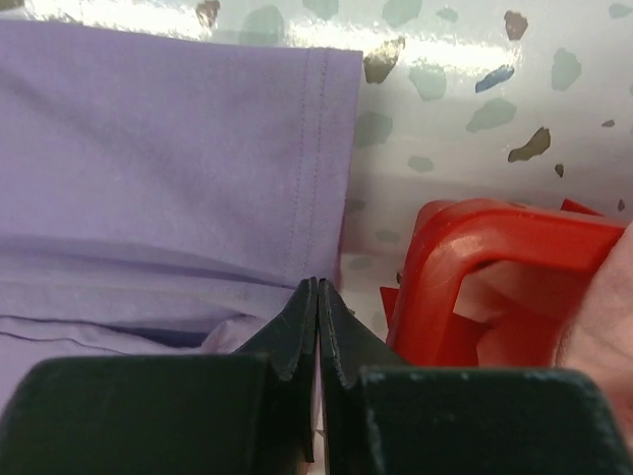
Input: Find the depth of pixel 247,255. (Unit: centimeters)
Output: 18.9
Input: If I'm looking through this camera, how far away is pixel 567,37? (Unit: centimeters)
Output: 15.5
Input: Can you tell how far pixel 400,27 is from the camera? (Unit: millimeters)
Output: 157
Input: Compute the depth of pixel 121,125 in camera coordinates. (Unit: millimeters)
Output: 171
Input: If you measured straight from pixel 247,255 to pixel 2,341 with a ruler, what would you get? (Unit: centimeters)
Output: 14.2
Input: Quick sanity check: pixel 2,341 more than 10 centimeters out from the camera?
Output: Yes.
